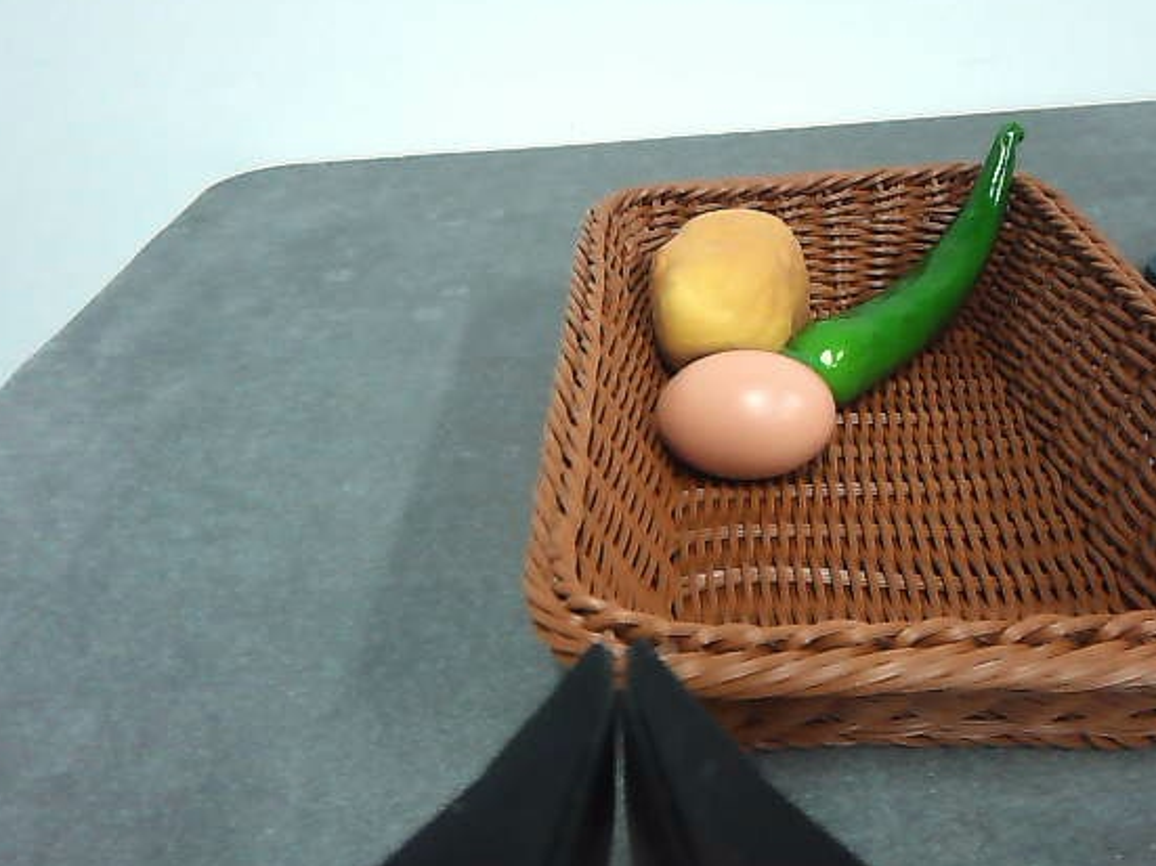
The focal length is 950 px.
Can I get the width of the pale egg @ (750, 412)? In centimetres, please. About 5.9 centimetres
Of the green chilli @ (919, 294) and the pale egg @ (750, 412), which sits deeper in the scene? The green chilli
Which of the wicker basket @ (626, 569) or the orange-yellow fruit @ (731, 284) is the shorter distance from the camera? The wicker basket
